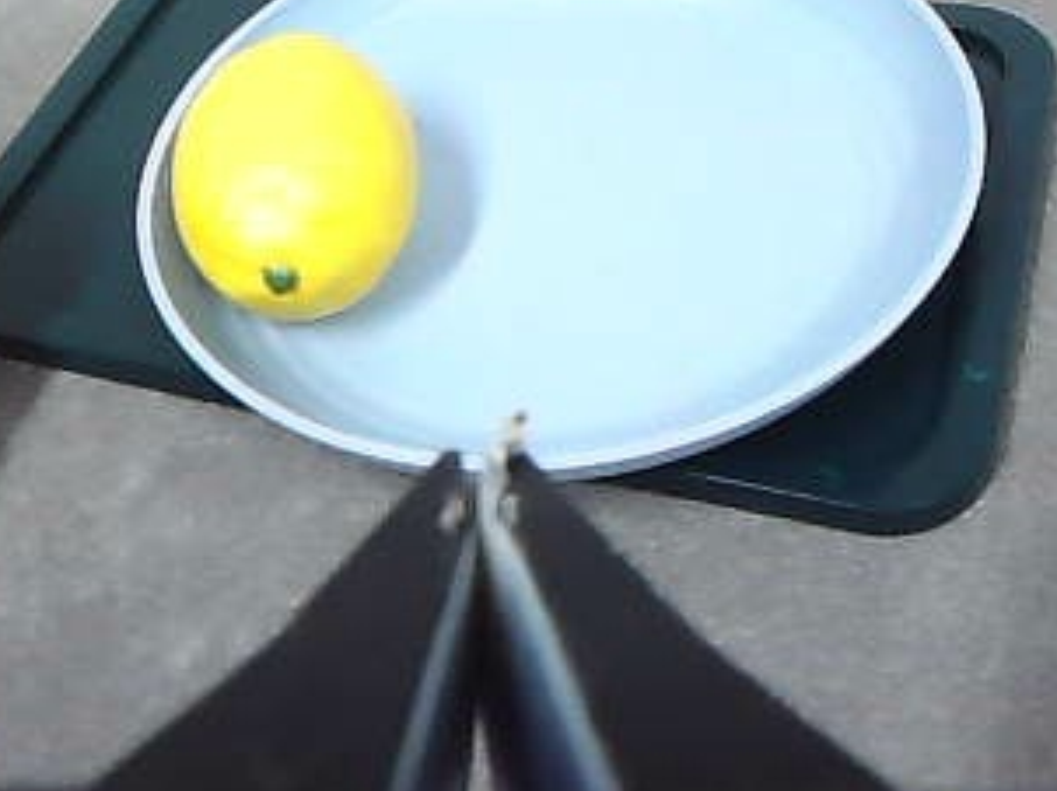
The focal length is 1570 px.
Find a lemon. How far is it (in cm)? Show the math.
Position in the image: (292, 169)
Edge pixels: (211, 283), (378, 76)
Apparent size = √((378 - 211)² + (283 - 76)²) = 266 px
Physical size ≈ 6.2 cm
Distance = focal length × physical size / apparent size = 1570 × 6.2 / 266 = 36.6 cm
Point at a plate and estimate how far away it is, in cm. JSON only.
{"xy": [736, 141], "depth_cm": 39.0}
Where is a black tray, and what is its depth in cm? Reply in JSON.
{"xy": [953, 404], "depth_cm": 33.1}
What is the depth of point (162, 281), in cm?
35.6
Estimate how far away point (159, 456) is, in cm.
36.5
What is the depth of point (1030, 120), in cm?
38.7
